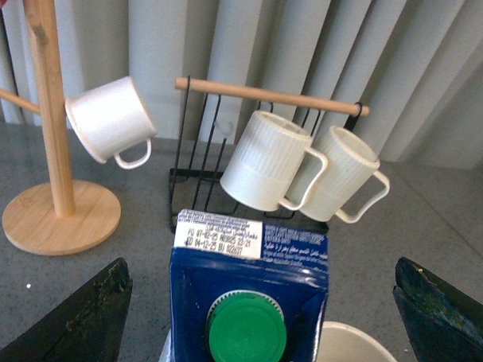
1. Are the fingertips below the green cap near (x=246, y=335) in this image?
nope
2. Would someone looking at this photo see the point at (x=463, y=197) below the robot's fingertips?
nope
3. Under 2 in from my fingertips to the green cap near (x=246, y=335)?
yep
